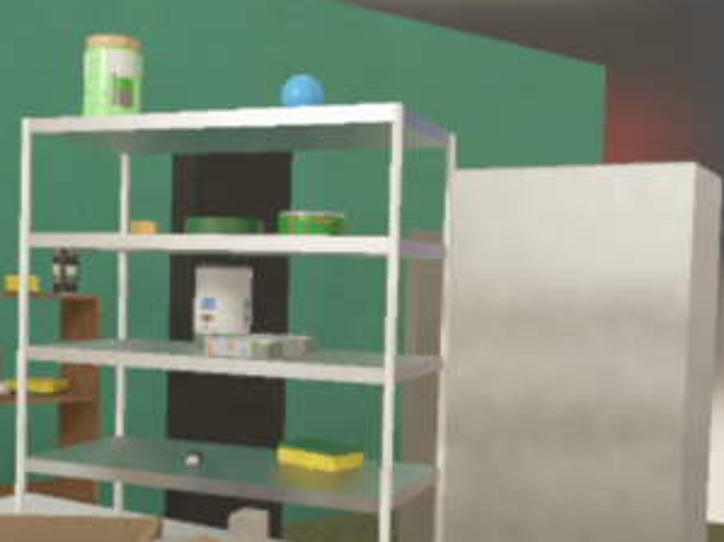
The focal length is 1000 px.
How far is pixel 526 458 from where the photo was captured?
207.5 centimetres

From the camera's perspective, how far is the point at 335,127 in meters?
1.152

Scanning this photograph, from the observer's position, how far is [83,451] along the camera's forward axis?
4.312 feet

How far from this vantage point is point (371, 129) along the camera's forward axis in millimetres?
1164

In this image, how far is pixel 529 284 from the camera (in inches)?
82.01

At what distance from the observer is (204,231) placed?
4.024 feet

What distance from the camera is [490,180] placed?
6.989ft

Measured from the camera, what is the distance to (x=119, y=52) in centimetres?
127.9

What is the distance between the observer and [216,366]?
1.160 m
